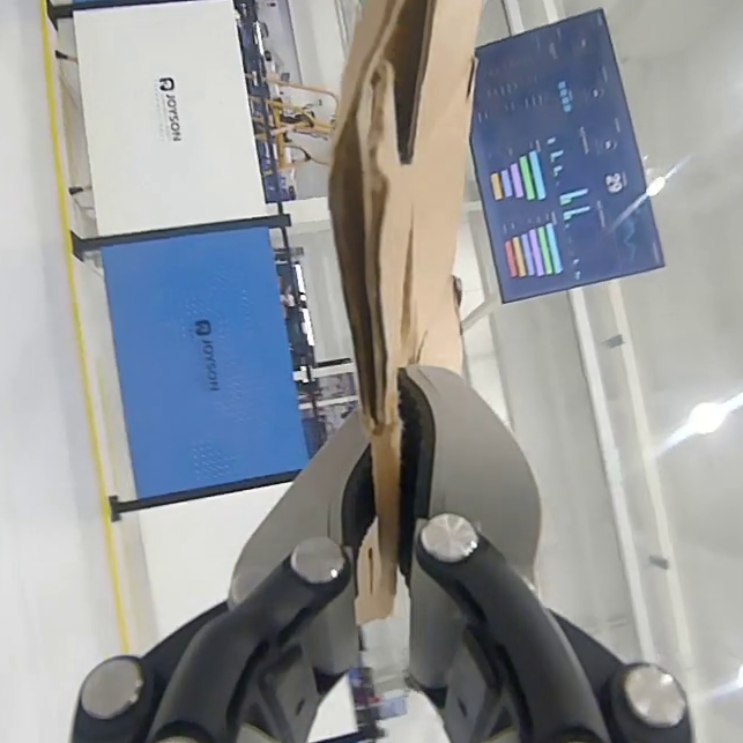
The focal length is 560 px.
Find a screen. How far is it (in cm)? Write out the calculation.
Location: (566, 157)
Edge pixels: (528, 30), (584, 286)
Size in the image = √((584 - 528)² + (286 - 30)²) = 262 px
Physical size ≈ 188.6 cm
Depth = focal length · physical size / size in the image = 560 · 188.6 / 262 = 403.1 cm
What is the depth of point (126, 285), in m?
3.161
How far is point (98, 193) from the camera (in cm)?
319.8
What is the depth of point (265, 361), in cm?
314.3
